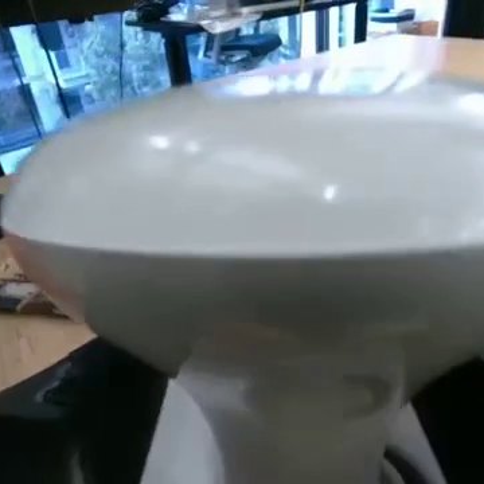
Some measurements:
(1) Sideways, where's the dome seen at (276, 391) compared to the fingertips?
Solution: left by 5 millimeters
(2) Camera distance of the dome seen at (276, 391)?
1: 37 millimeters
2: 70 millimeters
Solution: 2
